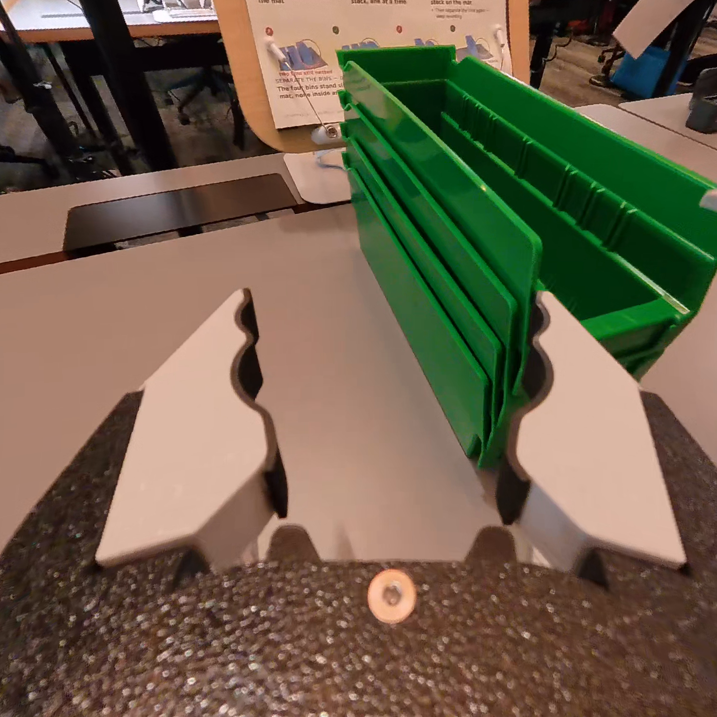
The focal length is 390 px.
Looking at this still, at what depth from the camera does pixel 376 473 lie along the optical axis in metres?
0.271

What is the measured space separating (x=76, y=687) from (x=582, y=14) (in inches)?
99.33

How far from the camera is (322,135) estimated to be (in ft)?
1.243

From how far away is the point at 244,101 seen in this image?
0.364 metres

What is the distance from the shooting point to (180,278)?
0.406 m

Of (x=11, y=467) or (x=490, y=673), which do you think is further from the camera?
(x=11, y=467)

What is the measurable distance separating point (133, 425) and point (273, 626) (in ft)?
0.171

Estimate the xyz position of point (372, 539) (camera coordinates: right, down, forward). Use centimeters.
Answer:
(1.1, 10.7, 24.6)

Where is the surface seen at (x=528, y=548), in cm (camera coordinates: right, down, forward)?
(3.2, 3.5, 7.3)

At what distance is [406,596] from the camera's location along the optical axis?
5.4cm

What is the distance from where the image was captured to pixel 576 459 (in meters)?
0.071

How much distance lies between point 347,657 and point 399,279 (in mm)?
266

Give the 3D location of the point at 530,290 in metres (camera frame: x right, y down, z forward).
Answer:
(0.066, -0.027, 0.140)

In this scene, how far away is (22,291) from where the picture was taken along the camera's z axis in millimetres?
402

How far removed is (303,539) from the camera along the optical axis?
0.209 feet

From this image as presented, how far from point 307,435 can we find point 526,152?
0.251 metres

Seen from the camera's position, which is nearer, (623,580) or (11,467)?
(623,580)

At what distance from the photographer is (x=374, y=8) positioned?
0.360 metres

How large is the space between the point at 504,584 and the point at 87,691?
0.049 metres
